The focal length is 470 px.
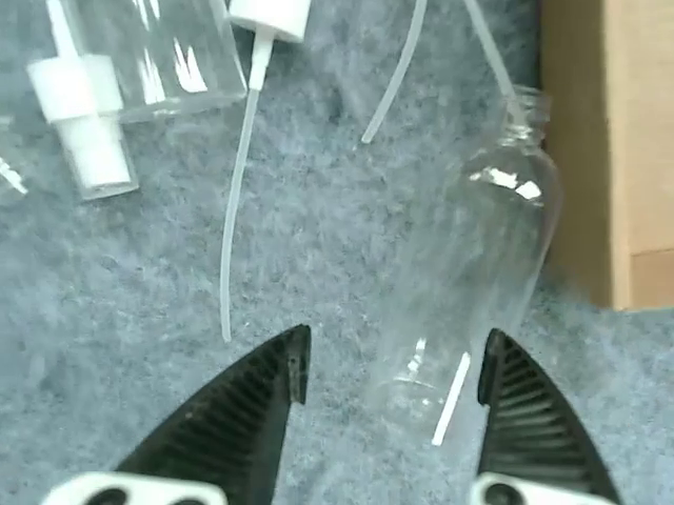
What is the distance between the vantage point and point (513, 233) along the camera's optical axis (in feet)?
0.589

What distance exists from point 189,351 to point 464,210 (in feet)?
0.386

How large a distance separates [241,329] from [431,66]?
11.8 centimetres

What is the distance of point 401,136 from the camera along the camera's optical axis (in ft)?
0.556

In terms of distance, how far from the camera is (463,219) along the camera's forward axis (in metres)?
0.178

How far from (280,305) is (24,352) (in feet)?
0.318

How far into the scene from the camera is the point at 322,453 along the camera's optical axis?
7.73 inches

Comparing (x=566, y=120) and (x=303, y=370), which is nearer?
(x=303, y=370)

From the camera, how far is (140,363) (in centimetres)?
18.2

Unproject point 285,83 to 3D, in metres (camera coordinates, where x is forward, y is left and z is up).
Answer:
(0.163, 0.022, 0.058)

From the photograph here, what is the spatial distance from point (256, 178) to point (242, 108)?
0.94 inches

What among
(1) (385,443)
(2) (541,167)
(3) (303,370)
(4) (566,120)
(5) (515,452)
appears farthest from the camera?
(1) (385,443)

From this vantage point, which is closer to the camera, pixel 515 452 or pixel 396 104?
pixel 515 452

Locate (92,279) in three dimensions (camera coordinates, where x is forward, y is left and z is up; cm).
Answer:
(17.4, 9.4, -1.0)

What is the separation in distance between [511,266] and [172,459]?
5.53 inches

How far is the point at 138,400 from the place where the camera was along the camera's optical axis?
18.6cm

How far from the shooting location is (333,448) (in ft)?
0.644

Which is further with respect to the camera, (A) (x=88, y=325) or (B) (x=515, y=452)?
(A) (x=88, y=325)

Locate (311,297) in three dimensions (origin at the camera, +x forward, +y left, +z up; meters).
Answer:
(0.181, 0.015, -0.017)

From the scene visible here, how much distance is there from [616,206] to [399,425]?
11.8 centimetres

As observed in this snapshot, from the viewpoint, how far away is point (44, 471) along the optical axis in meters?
0.190

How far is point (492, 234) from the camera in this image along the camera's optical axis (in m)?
0.179

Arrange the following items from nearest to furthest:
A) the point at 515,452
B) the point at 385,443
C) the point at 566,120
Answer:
the point at 515,452 → the point at 566,120 → the point at 385,443
